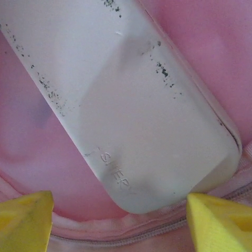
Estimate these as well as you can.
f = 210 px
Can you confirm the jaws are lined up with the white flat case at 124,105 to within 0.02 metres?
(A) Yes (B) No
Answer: B
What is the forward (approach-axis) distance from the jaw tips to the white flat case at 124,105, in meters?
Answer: 0.016 metres
